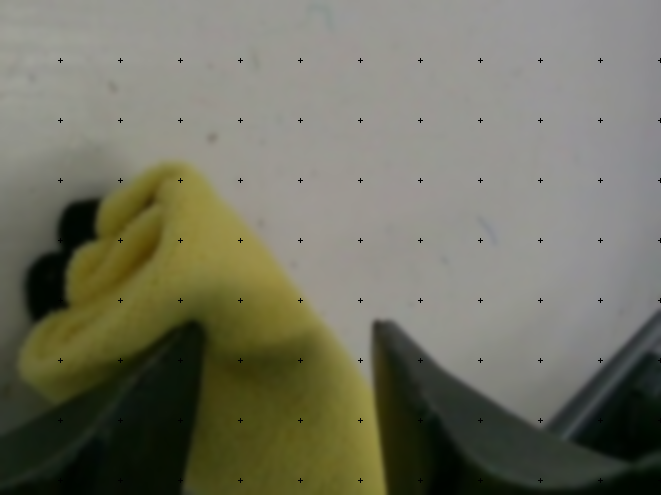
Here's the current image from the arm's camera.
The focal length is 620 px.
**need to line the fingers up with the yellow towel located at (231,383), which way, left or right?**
Hmm, left.

